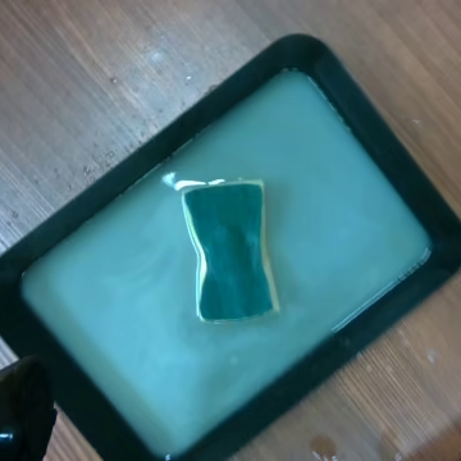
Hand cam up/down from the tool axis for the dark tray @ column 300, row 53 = up
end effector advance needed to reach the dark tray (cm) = 25.2
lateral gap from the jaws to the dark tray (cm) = right: 3.0
